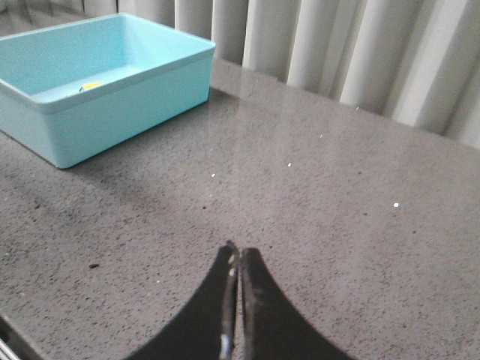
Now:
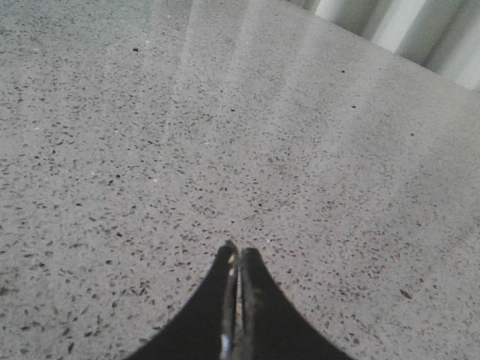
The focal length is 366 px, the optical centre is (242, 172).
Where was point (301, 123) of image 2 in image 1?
[321, 243]
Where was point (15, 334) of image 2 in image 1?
out of view
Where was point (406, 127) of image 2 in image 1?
[412, 222]
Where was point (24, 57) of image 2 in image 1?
[143, 239]
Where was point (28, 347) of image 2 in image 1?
out of view
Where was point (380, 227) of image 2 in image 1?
[376, 333]
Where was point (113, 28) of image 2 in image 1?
[188, 189]
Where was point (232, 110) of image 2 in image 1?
[271, 245]
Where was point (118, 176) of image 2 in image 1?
hidden
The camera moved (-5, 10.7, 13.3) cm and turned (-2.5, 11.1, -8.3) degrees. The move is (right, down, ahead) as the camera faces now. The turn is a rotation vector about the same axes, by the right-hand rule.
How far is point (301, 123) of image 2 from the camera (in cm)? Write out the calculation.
Match in image 1: (321, 243)
Lens distortion: small
Without the rotation = (321, 243) rotated by (2.5, -11.1, 8.3) degrees = (239, 231)
Disparity in y = 231 - 123 = 108 px
Pixels from centre = 231 - 172 = 59 px
Depth = (focal length · move down - pixels from centre · move ahead) / disparity = (366 · 10.7 - 59 · 13.3) / 108 = (3916.2 - 784.7) / 108 = 3131.5 / 108 = 29.0 cm
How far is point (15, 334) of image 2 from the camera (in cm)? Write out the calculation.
Match in image 1: out of view, so can't triangulate
Depth ≈ 11.7 cm
